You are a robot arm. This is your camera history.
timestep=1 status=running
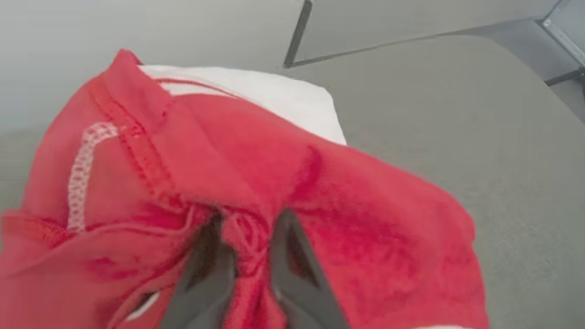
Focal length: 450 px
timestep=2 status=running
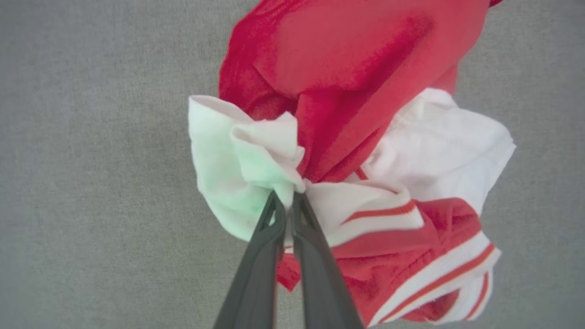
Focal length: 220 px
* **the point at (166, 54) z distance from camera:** 17.0 centimetres
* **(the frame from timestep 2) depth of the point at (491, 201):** 17.7 centimetres
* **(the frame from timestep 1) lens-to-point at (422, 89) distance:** 55.5 centimetres
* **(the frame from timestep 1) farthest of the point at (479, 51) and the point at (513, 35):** The point at (513, 35)
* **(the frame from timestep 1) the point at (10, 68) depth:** 51.6 centimetres
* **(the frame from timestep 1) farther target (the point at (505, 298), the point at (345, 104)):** The point at (345, 104)
